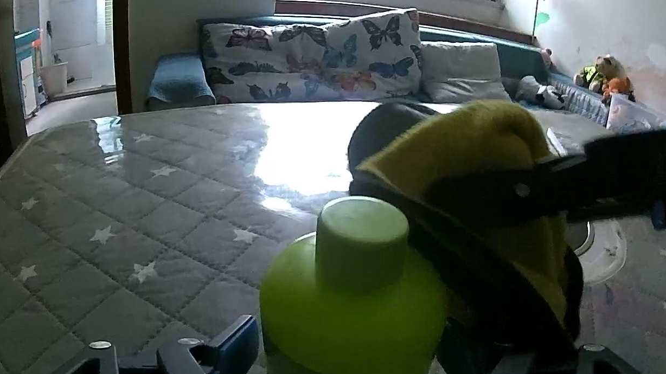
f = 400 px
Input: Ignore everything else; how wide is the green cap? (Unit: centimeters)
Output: 2.4 cm
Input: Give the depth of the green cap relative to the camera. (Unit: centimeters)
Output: 10.4 cm
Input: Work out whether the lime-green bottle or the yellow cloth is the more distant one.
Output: the yellow cloth
